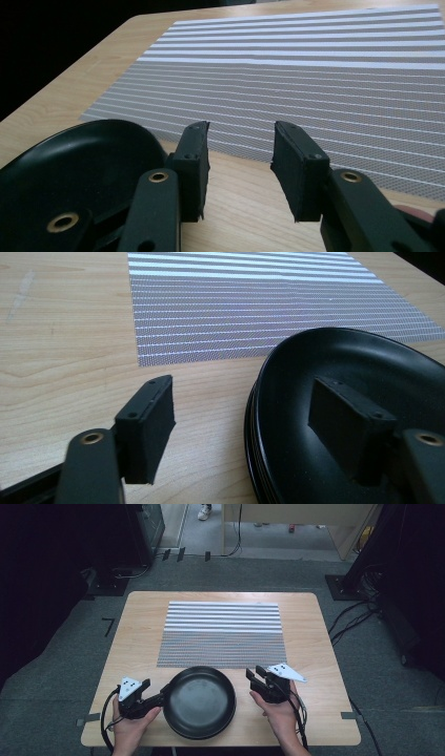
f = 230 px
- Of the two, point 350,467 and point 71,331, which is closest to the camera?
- point 350,467
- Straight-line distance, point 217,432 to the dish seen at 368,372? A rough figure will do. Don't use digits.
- fifteen centimetres
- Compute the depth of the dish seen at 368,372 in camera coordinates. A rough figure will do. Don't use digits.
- twenty-one centimetres
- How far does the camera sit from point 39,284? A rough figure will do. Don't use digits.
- twenty-four centimetres
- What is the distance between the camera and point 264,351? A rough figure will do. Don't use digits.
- twenty-four centimetres
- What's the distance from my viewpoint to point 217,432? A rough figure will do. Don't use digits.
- seventeen centimetres
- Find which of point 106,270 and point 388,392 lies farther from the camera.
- point 106,270
